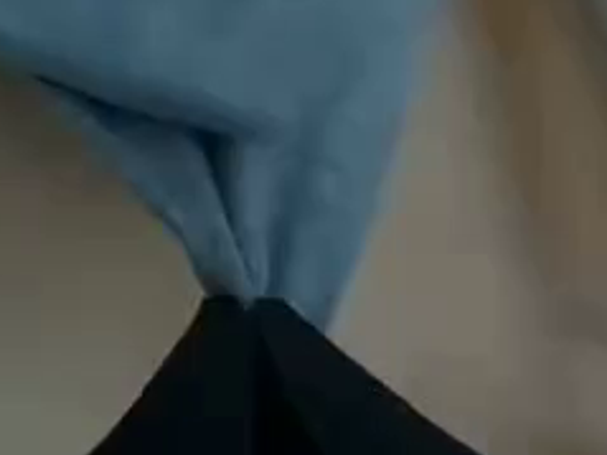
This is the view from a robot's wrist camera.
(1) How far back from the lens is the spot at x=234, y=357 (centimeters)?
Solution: 8.6
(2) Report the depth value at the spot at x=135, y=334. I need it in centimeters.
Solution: 13.4
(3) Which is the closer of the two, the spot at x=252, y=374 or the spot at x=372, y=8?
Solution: spot at x=252, y=374
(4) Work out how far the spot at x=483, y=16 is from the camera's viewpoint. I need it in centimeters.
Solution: 16.5
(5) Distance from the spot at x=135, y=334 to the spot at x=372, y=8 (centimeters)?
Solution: 6.9
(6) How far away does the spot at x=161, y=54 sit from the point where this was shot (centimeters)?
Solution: 12.5
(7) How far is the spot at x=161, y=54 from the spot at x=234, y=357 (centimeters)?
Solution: 5.8
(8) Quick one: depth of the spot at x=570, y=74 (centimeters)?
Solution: 18.1
